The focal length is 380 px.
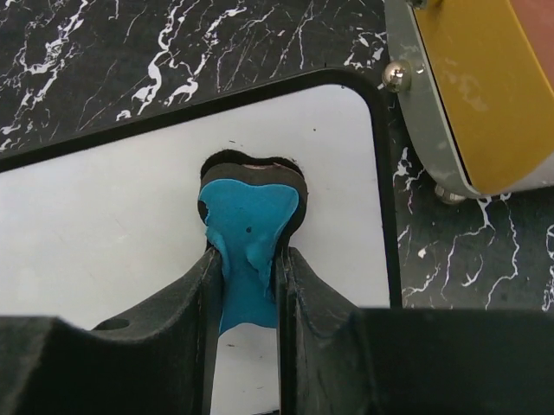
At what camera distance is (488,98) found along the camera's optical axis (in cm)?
17.8

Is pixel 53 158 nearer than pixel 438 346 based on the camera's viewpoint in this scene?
No

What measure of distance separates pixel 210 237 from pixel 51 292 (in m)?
0.088

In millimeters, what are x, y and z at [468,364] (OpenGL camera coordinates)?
(16, -13, -32)

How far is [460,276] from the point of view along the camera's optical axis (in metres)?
0.282

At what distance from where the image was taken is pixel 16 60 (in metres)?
0.420

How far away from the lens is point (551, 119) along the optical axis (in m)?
0.143

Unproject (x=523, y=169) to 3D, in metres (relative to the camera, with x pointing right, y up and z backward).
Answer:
(0.110, 0.017, -0.169)

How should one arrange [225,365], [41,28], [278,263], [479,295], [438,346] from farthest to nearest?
[41,28]
[479,295]
[225,365]
[278,263]
[438,346]

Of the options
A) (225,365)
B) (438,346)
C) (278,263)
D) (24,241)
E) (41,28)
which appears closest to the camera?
(438,346)

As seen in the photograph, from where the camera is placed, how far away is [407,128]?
1.072 ft

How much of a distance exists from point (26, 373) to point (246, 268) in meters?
0.103

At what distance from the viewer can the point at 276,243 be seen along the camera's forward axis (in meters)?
0.128

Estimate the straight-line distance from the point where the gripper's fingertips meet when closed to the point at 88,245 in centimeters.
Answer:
6.6

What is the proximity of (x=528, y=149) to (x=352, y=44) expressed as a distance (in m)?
0.245

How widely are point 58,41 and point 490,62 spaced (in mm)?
442

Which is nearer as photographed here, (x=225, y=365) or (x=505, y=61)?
(x=505, y=61)

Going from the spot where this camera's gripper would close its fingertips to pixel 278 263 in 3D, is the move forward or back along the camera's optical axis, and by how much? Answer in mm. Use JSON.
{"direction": "back", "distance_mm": 24}

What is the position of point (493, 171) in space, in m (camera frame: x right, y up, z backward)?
(0.108, 0.018, -0.188)

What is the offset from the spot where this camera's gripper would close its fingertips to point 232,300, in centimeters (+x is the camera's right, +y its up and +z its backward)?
(-0.6, -1.6, 1.0)

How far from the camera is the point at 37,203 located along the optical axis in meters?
0.138

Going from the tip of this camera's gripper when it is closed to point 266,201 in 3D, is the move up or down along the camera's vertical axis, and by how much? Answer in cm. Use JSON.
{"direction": "up", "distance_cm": 2.1}

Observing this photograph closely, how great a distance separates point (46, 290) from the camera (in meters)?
0.161

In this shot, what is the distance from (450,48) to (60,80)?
0.386 metres

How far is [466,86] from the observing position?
195 millimetres

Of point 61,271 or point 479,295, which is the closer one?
point 61,271

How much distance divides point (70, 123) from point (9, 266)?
272 mm
